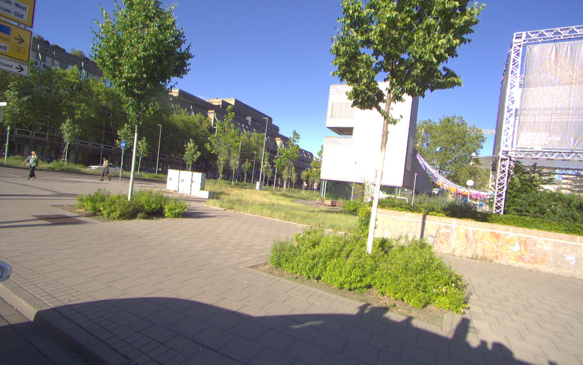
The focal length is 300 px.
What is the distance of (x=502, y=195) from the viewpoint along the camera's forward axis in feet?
42.2

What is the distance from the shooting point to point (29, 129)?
54315mm

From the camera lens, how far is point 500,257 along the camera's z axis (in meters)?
7.43

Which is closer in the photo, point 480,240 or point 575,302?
point 575,302

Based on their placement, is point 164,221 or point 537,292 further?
point 164,221

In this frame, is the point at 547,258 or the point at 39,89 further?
the point at 39,89

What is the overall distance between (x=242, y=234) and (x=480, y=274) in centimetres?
528

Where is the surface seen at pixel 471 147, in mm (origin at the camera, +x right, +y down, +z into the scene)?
(39758, -9155, 66790)

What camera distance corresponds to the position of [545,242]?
701cm

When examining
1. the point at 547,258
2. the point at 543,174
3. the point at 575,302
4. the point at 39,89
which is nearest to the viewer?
the point at 575,302

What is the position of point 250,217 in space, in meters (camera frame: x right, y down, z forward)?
(-1.50, 0.91, 10.58)

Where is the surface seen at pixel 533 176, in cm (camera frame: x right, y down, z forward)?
(1158, -63, 1444)

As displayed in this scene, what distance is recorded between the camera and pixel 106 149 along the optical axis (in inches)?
2593

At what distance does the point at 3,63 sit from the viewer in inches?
352

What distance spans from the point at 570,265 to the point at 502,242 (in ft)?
4.36

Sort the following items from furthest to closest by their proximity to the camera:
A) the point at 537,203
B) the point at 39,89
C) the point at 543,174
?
the point at 39,89 → the point at 543,174 → the point at 537,203

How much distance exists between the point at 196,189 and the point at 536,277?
16922 millimetres

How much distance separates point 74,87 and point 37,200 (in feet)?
169

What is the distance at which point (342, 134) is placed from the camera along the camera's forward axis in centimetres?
3943

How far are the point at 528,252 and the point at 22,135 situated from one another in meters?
70.7

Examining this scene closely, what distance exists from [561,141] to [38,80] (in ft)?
209

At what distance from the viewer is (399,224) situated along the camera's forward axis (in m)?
8.62

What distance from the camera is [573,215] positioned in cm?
1223
